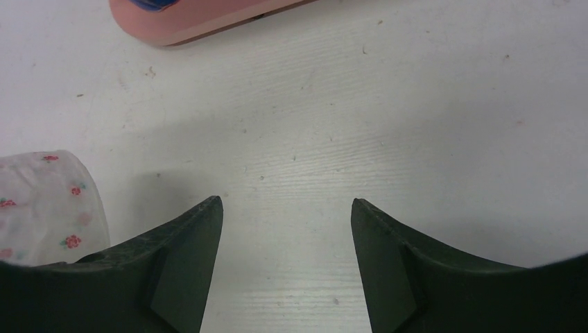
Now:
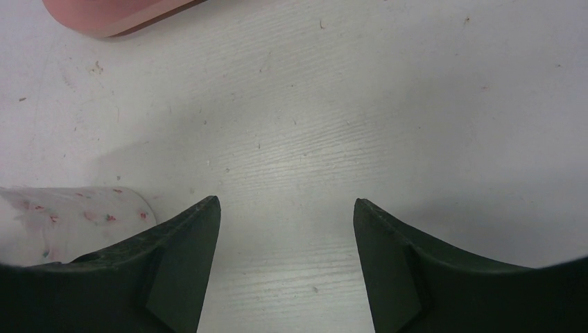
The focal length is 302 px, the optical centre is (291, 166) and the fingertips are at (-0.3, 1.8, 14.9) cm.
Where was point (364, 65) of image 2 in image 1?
[402, 91]
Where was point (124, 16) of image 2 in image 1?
[182, 29]
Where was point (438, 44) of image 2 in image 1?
[476, 77]
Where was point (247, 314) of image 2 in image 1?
[267, 318]
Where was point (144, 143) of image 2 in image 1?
[185, 146]
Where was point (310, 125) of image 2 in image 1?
[345, 143]
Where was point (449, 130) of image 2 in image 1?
[480, 159]
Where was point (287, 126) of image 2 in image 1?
[323, 142]
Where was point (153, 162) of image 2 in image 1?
[192, 164]
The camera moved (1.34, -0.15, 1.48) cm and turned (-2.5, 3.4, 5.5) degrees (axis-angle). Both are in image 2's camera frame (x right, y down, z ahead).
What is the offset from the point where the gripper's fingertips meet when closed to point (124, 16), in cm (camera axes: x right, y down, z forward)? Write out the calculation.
In image 1: (182, 29)
Lens distortion: small
Corrected for the turn = (182, 29) rotated by (2.5, -3.4, -5.5) degrees = (145, 22)
Shift in x = 145 - 124 = 21 px
Pixels from centre = 145 - 291 = -146 px
Depth = (focal length * move right - pixels from centre * move ahead) / shift = (302 * 1.34 - (-146) * 1.48) / 21 = (404.68 - (-216.08)) / 21 = 620.76 / 21 = 29.6 cm
Right of the camera ~ -16.6 cm
Down from the camera ~ -14.8 cm
Offset = (right, down, depth) - fingertips = (-16.6, -14.8, 29.6) - (-0.3, 1.8, 14.9) = (-16.3, -16.6, 14.7) cm
Is that point where the fingertips would close? no
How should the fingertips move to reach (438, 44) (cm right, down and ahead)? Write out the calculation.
In image 1: (476, 77)
Lens distortion: small
Corrected for the turn = (476, 77) rotated by (2.5, -3.4, -5.5) degrees = (445, 49)
Shift in x = 445 - 438 = 7 px, too small to triangulate
Depth by eye ~ 22.8 cm
Right of the camera = (x - centre x) * depth / focal length = (438 - 291) * 22.8 / 302 = 11.1 cm
Down from the camera = (y - centre y) * depth / focal length = (44 - 166) * 22.8 / 302 = -9.2 cm
Offset = (right, down, depth) - fingertips = (11.1, -9.2, 22.8) - (-0.3, 1.8, 14.9) = (11.4, -11.0, 7.9) cm
Is that point where the fingertips would close? no
